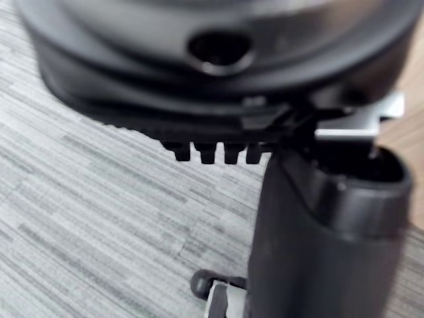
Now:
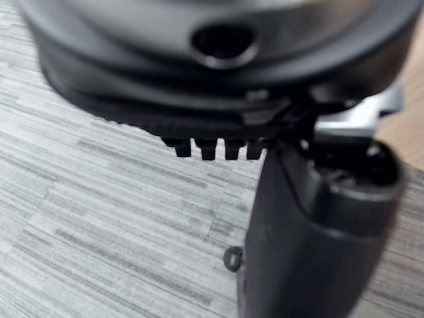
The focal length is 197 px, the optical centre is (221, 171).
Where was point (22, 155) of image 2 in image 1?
[3, 141]
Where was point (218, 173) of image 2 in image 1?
[201, 190]
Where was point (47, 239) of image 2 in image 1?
[8, 233]
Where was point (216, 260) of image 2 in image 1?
[183, 281]
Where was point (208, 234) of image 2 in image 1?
[179, 253]
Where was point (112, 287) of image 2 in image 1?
[67, 296]
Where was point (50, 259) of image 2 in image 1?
[8, 255]
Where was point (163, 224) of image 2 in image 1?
[134, 235]
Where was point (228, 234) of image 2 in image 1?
[200, 256]
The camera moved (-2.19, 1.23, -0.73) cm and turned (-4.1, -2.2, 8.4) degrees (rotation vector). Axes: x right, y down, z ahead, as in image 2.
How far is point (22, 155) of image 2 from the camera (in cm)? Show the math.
Match in image 1: (3, 141)
Lens distortion: small
Without the rotation = (3, 141) rotated by (4.1, 2.2, -8.4) degrees = (15, 159)
Shift in x = 15 - 22 = -7 px, too small to triangulate
Depth by eye ~ 58.7 cm
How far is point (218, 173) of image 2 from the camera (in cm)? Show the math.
Match in image 1: (201, 190)
Lens distortion: small
Without the rotation = (201, 190) rotated by (4.1, 2.2, -8.4) degrees = (211, 178)
Shift in x = 211 - 218 = -7 px, too small to triangulate
Depth by eye ~ 53.9 cm
